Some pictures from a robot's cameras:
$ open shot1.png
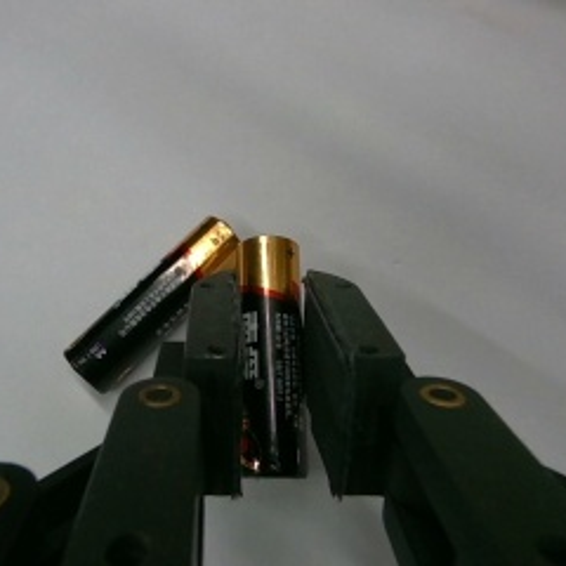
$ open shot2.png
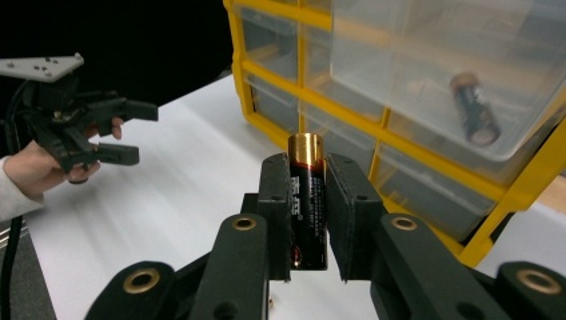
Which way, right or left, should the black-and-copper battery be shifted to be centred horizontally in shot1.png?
right
